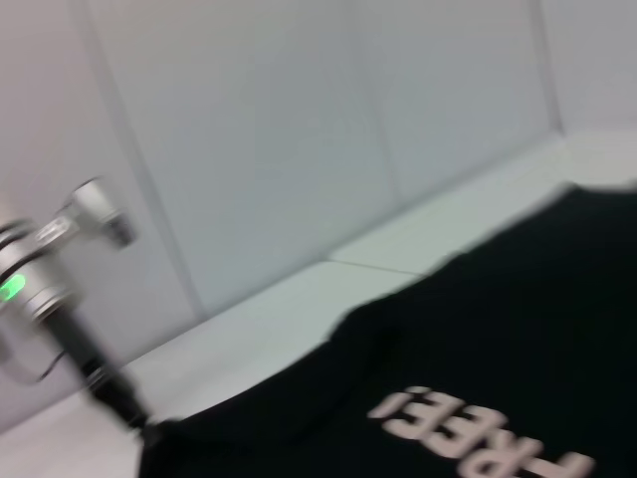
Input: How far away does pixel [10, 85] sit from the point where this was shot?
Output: 0.740 m
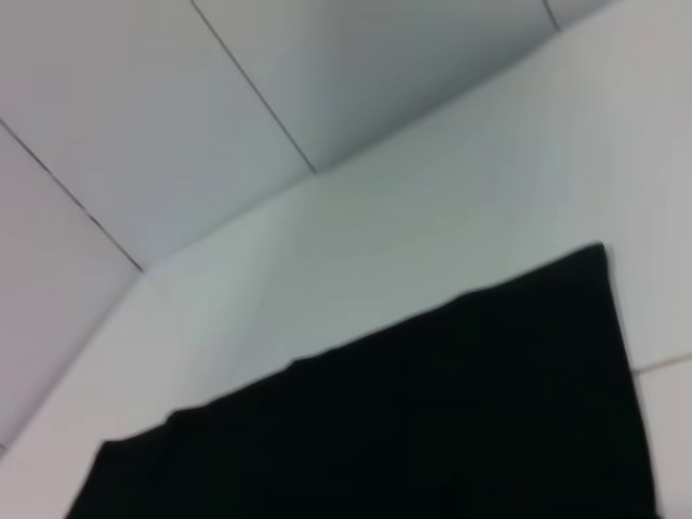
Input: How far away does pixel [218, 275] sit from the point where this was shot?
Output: 0.985 m
